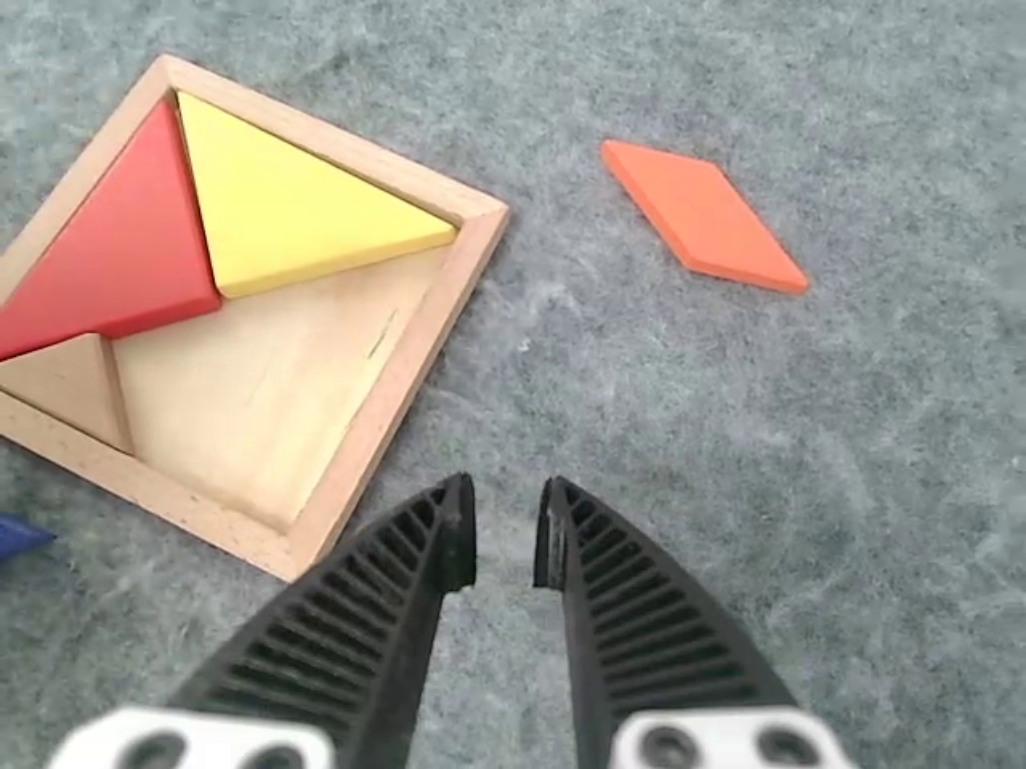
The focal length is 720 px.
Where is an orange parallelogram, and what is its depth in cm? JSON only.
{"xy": [704, 215], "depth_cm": 22.2}
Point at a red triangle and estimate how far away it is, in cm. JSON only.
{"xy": [121, 258], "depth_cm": 20.8}
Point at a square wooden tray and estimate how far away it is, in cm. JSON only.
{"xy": [395, 415], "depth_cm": 19.9}
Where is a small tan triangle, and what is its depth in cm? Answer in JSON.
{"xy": [71, 385], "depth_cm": 19.8}
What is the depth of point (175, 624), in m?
0.189
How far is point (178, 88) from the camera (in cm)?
22.9
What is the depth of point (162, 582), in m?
0.192
